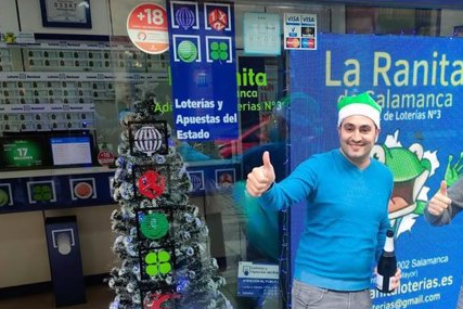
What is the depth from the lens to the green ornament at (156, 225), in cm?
320.5
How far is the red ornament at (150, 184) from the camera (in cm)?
312.2
